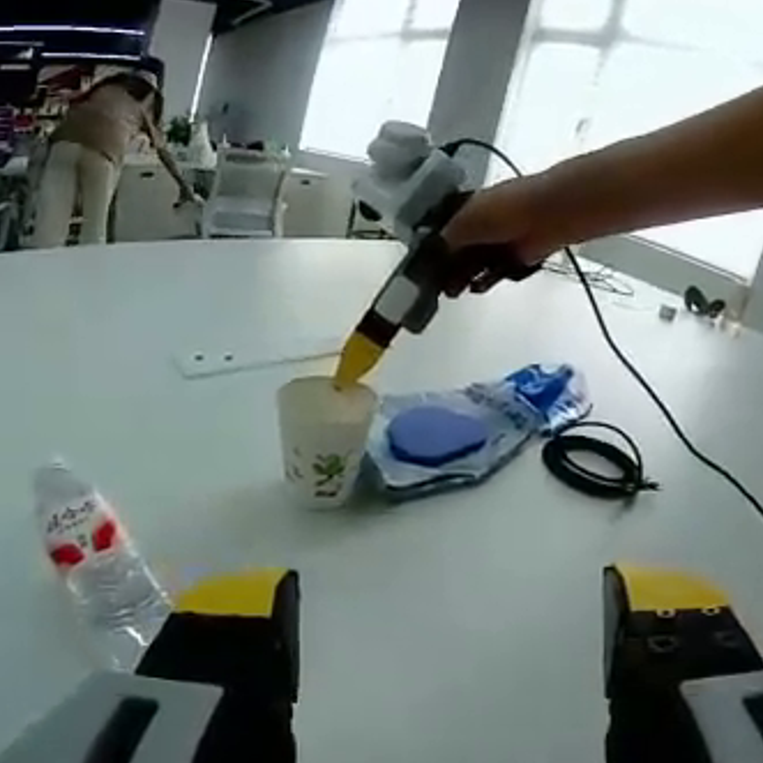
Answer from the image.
Looking through the camera, the paper cup is about 30.7 centimeters away.
The width of the paper cup is 5.8 centimeters.
The true length of the paper cup, not its pixel size, is 9.6 centimeters.
From the lens, the small plastic bottle is about 16.8 centimeters away.
